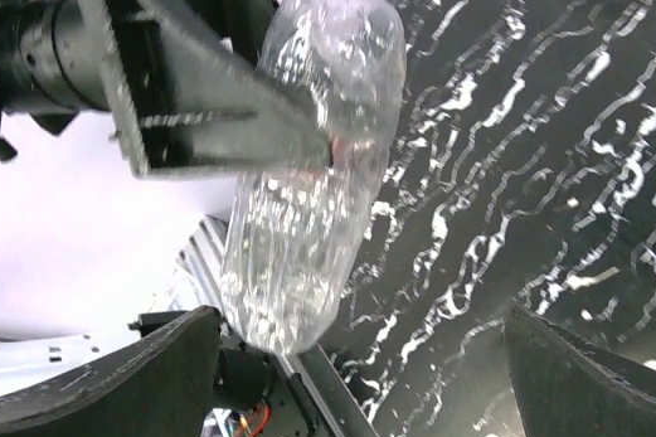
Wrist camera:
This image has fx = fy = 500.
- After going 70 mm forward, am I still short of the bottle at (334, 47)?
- yes
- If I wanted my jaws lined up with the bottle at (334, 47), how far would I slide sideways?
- 1.1 cm to the left
